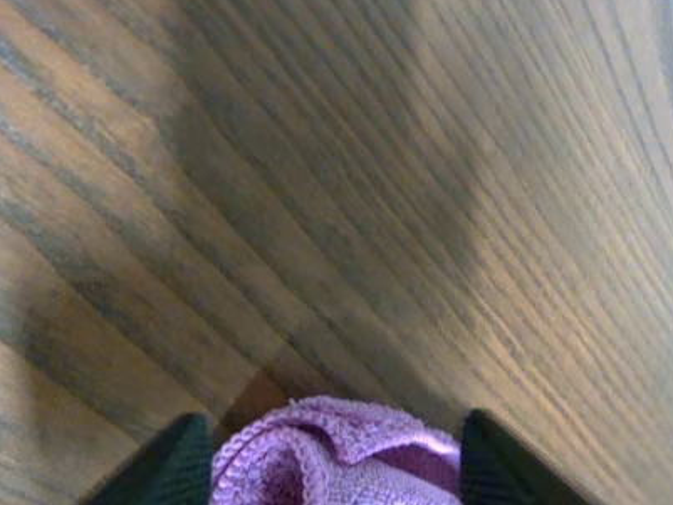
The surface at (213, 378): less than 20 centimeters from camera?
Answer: Yes
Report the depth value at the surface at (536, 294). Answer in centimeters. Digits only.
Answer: 18.9
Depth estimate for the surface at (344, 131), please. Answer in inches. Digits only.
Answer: 5.4
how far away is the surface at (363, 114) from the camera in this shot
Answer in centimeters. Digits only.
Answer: 14.0
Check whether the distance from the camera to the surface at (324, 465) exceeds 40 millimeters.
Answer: Yes
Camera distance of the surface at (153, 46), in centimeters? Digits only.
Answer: 11.0
